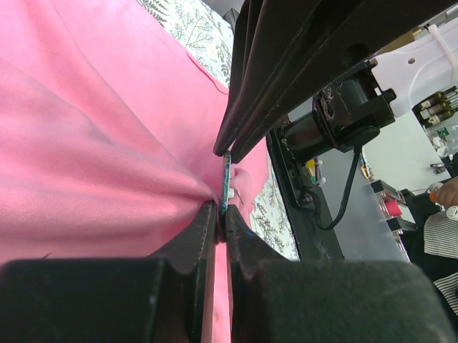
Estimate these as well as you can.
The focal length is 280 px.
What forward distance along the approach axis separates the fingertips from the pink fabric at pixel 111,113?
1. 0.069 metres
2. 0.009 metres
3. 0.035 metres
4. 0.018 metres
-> 1
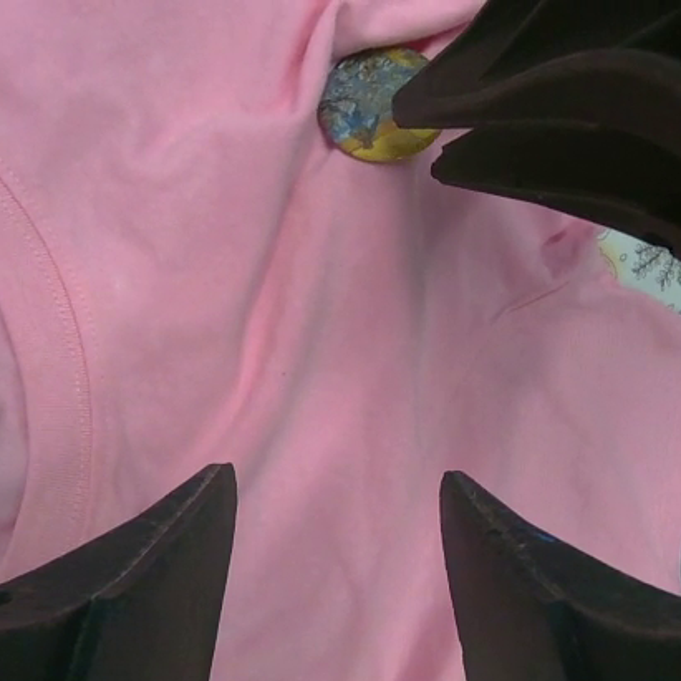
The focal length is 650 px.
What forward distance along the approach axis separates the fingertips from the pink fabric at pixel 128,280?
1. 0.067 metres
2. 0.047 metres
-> 1
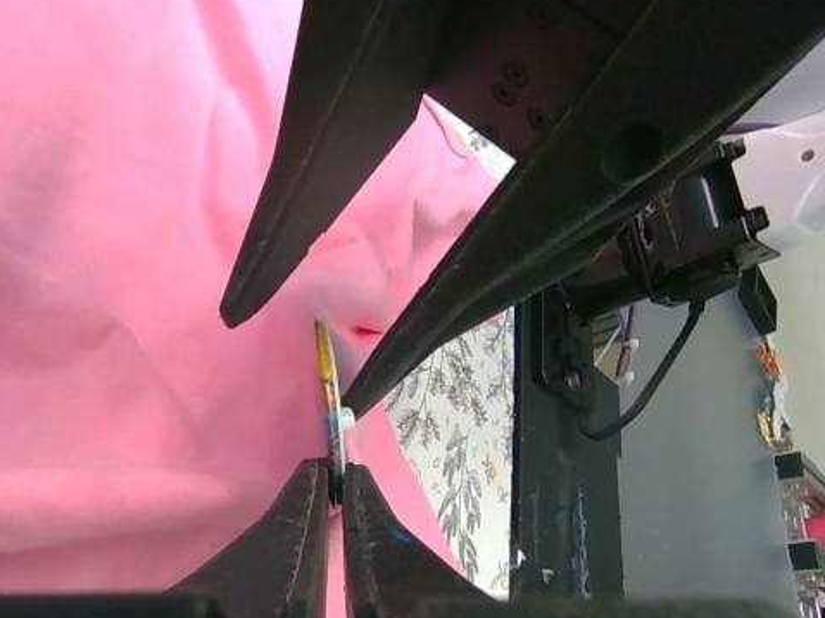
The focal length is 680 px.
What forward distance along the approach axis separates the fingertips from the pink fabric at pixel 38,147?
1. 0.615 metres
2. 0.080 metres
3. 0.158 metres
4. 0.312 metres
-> 3
